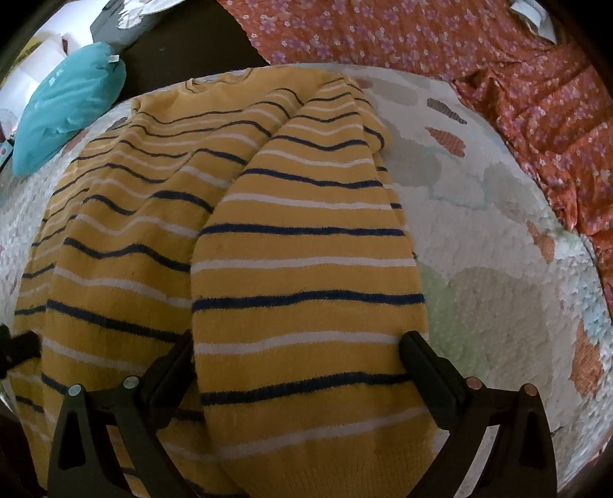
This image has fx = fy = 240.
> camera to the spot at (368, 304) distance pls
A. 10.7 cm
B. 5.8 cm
A
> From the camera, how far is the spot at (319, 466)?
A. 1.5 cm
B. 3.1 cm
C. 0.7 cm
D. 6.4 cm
D
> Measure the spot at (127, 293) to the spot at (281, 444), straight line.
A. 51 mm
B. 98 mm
B
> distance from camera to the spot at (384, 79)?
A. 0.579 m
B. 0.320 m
B
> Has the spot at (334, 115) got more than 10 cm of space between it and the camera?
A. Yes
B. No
A
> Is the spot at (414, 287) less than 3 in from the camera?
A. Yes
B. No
B
